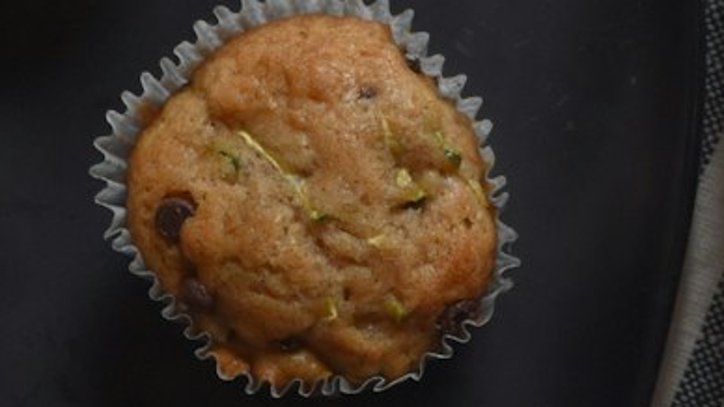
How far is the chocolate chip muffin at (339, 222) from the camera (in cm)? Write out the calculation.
Edges: (315, 10), (315, 390)
Actual size ≈ 6.3 cm
Apparent size = 390 − 10 = 380 px
Focal length ≈ 4580 px
Depth = focal length × actual size / apparent size = 4580 × 6.3 / 380 = 75.9 cm
